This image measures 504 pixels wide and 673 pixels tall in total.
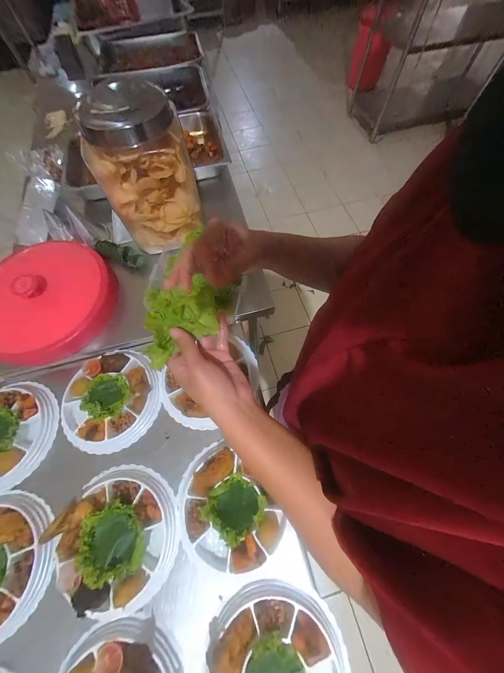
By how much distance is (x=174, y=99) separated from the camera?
1024mm

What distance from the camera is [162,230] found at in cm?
63.7

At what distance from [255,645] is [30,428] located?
591 millimetres

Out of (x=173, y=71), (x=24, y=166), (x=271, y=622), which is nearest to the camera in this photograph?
(x=271, y=622)

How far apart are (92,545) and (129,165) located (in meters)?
0.73

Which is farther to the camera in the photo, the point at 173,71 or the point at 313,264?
the point at 173,71

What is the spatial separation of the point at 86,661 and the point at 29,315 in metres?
0.64

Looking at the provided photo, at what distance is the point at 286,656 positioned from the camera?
14.89 inches

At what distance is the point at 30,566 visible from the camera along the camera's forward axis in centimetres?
44.3

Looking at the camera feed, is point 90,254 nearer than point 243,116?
Yes

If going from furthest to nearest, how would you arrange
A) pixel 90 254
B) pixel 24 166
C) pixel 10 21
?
1. pixel 10 21
2. pixel 24 166
3. pixel 90 254

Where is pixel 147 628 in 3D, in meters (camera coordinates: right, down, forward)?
(-0.174, 0.486, 0.410)

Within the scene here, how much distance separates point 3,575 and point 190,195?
0.86 metres

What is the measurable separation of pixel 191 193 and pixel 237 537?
761mm

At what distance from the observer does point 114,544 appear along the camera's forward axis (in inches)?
17.70

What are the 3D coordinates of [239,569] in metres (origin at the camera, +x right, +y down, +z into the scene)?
(-0.021, 0.392, 0.415)

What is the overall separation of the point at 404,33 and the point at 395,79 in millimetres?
214

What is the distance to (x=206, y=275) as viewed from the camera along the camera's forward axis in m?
0.25

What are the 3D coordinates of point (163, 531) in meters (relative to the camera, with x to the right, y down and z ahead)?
(-0.166, 0.364, 0.461)

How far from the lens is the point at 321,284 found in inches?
15.04

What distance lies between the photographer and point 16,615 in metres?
0.42

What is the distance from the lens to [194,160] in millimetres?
847

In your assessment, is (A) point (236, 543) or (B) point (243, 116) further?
(B) point (243, 116)
